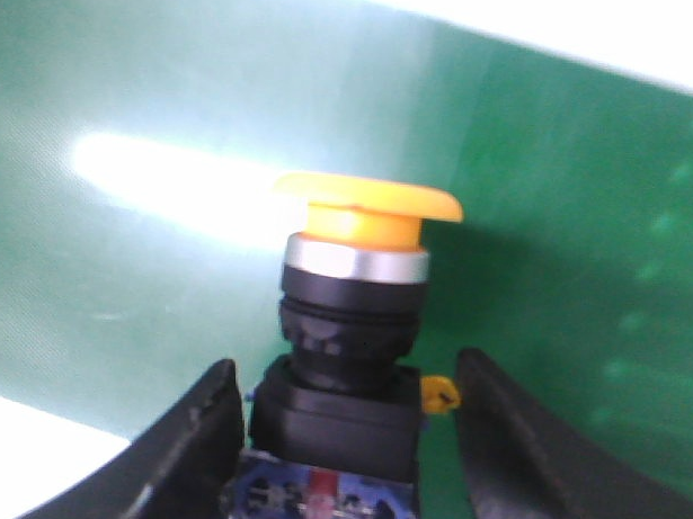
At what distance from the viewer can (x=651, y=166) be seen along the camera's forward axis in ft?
0.54

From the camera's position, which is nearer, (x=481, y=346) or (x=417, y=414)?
(x=417, y=414)

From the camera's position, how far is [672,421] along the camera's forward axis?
0.17 meters

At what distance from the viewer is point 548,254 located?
16.9 centimetres

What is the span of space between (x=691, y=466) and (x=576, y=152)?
0.10m

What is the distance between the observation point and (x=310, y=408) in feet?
0.33

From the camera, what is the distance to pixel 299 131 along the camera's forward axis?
0.560 feet

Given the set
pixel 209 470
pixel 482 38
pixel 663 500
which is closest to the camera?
pixel 663 500

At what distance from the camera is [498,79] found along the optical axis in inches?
6.53

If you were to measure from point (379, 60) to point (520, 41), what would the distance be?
0.04 metres

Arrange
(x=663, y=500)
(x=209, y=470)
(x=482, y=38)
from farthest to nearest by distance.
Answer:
(x=482, y=38), (x=209, y=470), (x=663, y=500)

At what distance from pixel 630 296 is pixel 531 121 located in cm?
6.0

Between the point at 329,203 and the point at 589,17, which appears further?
the point at 589,17

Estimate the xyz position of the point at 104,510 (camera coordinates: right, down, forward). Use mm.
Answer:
(-29, 30, 67)

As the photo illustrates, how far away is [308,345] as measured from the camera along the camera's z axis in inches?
4.11

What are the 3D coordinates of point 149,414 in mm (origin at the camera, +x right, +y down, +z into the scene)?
(-62, 49, 177)

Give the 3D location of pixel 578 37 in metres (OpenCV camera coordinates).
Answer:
(0.070, -0.067, 0.169)

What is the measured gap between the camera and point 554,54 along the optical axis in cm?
16.5

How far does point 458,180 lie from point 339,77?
0.05m

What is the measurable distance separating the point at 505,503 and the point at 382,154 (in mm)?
109

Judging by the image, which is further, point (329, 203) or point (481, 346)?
point (481, 346)

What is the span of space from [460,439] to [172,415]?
0.06 m

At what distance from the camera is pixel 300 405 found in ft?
0.33
